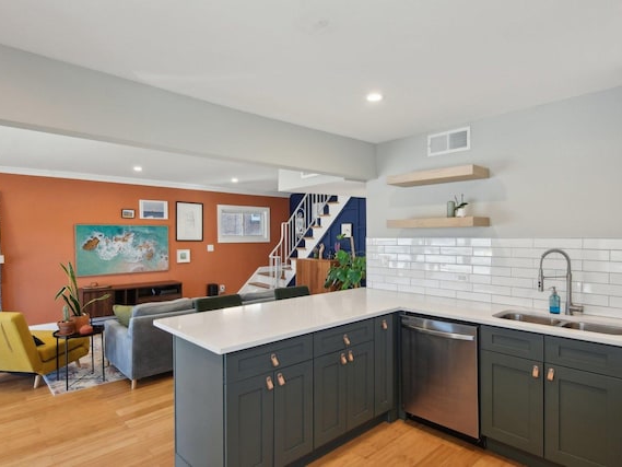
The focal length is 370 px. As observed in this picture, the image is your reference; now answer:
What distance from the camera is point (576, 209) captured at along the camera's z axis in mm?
2627

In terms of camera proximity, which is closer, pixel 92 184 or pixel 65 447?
pixel 65 447

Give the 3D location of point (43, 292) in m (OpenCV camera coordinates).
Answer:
(-4.25, 0.94, 6.10)

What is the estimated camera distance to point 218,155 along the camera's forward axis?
280cm

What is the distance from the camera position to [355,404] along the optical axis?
2688 millimetres

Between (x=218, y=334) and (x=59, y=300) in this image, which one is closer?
(x=218, y=334)

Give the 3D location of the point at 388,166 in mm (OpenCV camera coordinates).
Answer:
(816, -698, 3864)

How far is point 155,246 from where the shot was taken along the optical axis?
23.6ft

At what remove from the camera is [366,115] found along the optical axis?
120 inches

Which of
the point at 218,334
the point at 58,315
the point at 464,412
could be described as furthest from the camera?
the point at 58,315

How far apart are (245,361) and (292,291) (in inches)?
67.7

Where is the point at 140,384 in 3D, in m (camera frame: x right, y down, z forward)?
(-1.77, 1.57, 3.95)

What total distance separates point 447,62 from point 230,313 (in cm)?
222

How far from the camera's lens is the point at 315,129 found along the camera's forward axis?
3.42 metres

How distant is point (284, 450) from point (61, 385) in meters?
2.94

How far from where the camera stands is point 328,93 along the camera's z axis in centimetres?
258

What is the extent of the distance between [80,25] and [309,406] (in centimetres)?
241

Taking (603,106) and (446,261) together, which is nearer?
(603,106)

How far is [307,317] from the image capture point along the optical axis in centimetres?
263

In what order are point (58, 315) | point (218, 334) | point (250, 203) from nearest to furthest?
point (218, 334) < point (58, 315) < point (250, 203)

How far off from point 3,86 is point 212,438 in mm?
2140

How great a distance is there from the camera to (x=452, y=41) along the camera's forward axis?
1863mm

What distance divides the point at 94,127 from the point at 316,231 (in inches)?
220
